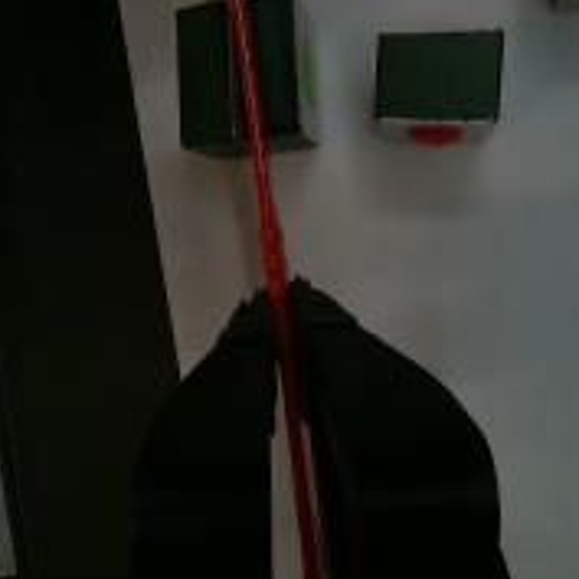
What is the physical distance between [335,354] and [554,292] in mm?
114

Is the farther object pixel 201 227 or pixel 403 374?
pixel 201 227

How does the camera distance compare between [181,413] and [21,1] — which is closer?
[181,413]

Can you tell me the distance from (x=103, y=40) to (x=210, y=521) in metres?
0.20

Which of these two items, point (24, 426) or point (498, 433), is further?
point (24, 426)

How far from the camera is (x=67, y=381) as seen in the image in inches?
9.29

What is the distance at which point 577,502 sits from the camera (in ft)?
0.60

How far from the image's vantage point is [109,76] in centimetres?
22.2

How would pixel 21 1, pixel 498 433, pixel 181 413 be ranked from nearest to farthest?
pixel 181 413 → pixel 498 433 → pixel 21 1

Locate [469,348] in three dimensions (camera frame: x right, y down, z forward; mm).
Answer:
(64, 16, 188)

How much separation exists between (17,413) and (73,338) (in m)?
0.05

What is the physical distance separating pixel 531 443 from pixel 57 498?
20.5 centimetres

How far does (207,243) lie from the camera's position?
0.693 feet

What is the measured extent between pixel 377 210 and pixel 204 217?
7.1cm

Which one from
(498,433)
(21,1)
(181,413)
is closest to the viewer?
(181,413)

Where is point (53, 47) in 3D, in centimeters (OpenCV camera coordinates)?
(-11.0, -8.5, 23.0)

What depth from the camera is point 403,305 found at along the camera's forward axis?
0.19m

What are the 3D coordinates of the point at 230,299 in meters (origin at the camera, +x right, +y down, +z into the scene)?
(-0.024, 0.003, 0.210)

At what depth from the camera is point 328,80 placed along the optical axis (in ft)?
0.65

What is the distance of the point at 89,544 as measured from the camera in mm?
236

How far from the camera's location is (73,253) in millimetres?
231

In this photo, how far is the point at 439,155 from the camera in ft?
0.62
